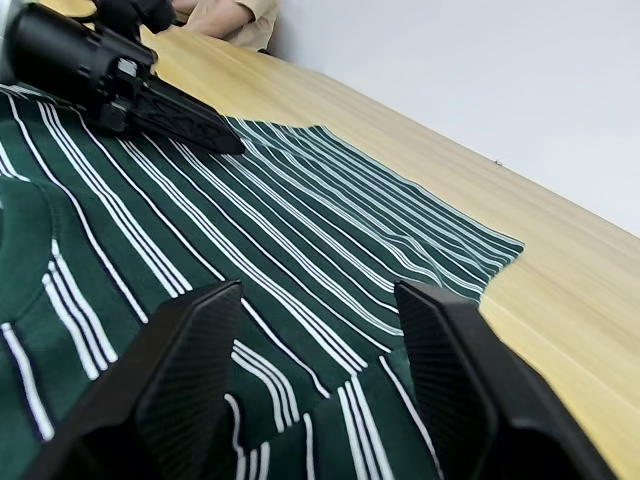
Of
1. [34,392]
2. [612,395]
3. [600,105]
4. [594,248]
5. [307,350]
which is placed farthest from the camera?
[600,105]

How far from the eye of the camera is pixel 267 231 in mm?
203

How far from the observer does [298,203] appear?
249mm

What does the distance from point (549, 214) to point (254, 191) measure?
1.458 ft

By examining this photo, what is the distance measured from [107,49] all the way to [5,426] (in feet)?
0.733

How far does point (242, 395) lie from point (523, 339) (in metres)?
0.184

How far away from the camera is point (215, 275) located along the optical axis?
15.8 cm

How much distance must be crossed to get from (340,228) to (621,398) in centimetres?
20.8

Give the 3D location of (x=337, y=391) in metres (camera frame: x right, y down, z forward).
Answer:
(0.008, 0.056, 0.129)

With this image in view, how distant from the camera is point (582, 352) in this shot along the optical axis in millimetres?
208

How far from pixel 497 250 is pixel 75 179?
1.126ft

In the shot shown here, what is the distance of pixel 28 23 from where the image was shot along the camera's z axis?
7.10 inches

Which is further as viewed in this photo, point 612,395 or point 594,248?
point 594,248

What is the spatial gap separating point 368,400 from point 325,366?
23 mm

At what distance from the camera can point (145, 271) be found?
0.146m

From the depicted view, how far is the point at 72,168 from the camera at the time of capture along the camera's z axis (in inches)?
7.09

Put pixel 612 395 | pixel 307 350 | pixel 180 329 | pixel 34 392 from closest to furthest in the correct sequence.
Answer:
pixel 180 329, pixel 34 392, pixel 307 350, pixel 612 395

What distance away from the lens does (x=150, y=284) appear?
0.142 metres

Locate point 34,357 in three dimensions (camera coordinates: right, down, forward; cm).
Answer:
(-9.7, 3.3, 10.2)

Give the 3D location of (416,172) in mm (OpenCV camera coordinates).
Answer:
(137, -122, 428)

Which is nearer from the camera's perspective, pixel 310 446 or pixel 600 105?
pixel 310 446

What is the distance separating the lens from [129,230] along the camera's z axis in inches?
6.31
